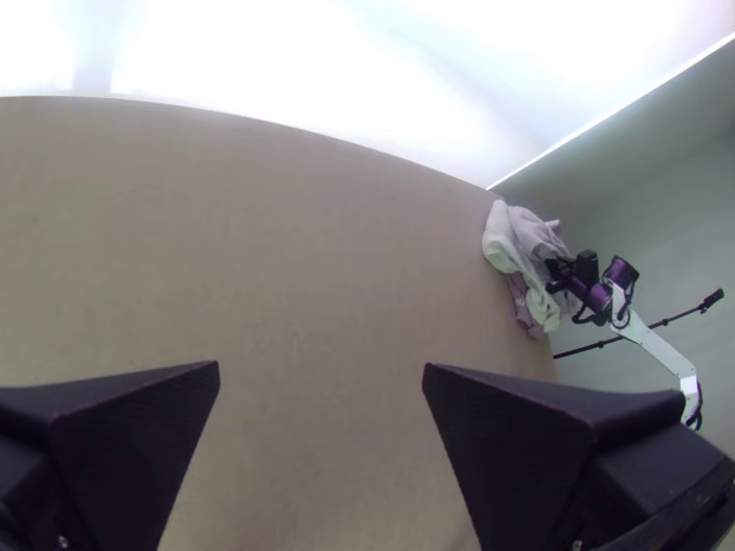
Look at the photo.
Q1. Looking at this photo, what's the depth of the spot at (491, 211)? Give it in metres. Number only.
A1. 0.811

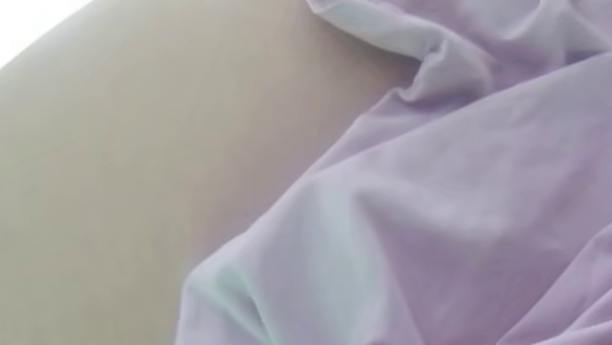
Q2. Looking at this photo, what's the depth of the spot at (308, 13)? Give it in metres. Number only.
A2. 0.346

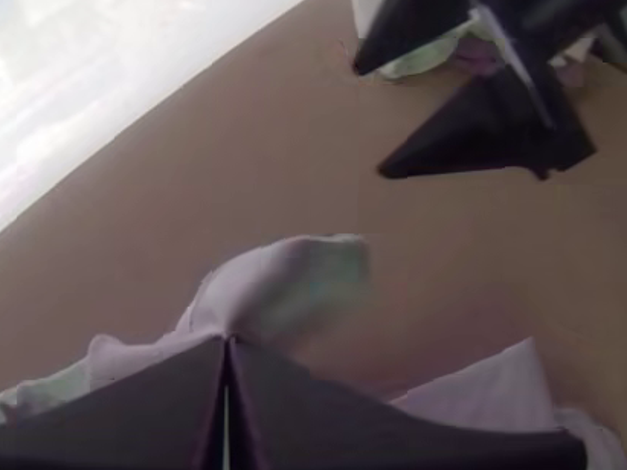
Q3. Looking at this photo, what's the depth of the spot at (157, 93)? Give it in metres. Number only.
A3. 0.885

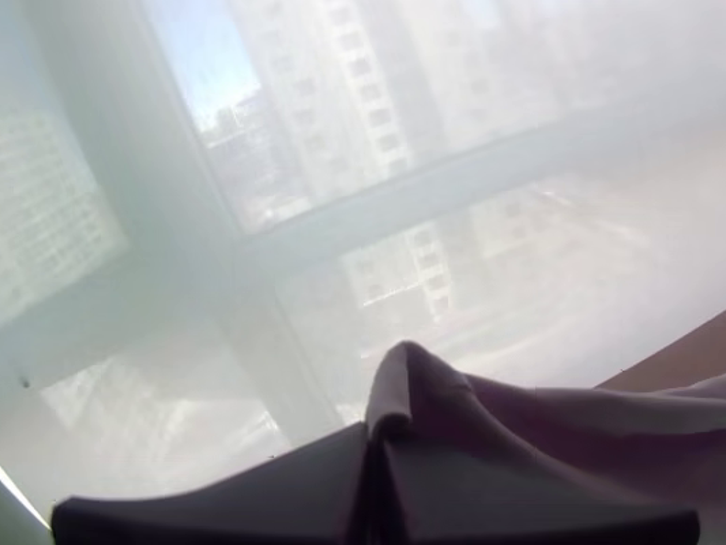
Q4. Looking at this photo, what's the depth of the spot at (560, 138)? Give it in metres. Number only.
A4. 0.567

